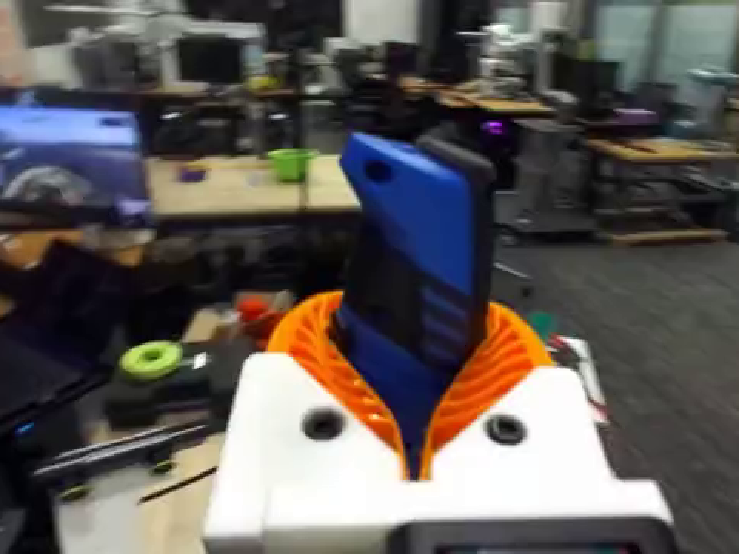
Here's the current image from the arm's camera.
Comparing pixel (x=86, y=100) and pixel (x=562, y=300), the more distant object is pixel (x=562, y=300).
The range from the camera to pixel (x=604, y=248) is 14.4 feet.
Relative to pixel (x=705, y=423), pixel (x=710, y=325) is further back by 2.8 feet.
